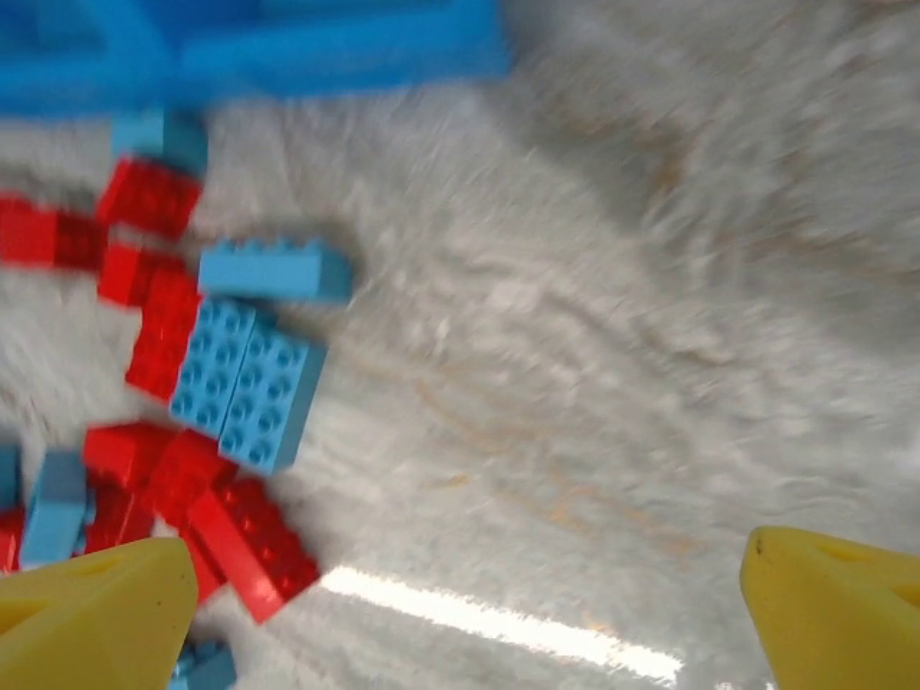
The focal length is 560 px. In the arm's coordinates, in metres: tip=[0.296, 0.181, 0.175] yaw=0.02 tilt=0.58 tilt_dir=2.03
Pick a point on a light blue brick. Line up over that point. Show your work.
Light blue brick: at (282, 365)
Spot straight below the gripper: (566, 451)
Error right in the picture: about -0.126 m
Error up in the picture: about 0.041 m
Picture right, in the arm's axes = (cos(yaw), sin(yaw)) = (cos(0.02), sin(0.02)) = (1.000, 0.020)
Picture up, in the arm's axes = (-sin(yaw), cos(yaw)) = (-0.020, 1.000)
Move = error right * picture right + error up * picture up = -0.126 * (1.000, 0.020) + 0.041 * (-0.020, 1.000) = (-0.127, 0.038) m
Target = tip + move = (0.296, 0.181) + (-0.127, 0.038) = (0.169, 0.219) m
Distance to move = sqrt((-0.127)^2 + 0.038^2) = 0.133 m
Lined up to begin with (within 0.02 m)? 0.133 >= 0.02, so no
